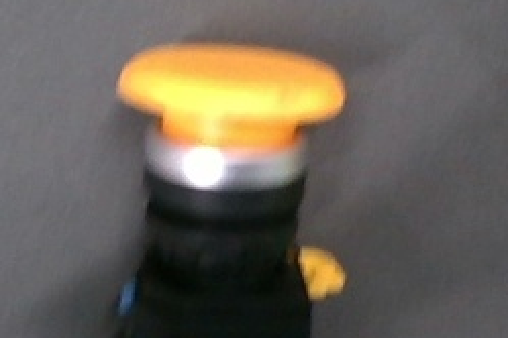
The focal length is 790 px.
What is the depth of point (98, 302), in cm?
16.7
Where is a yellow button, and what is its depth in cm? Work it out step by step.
Location: (213, 94)
Opposite edges: (119, 85), (342, 106)
Size in the image = sqrt((342 - 119)^2 + (106 - 85)^2) = 224 px
Real size: about 4.0 cm
Distance from the camera = focal length * real size / size in the image = 790 * 4.0 / 224 = 14.1 cm
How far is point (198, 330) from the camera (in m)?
0.145
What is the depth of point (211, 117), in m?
0.132
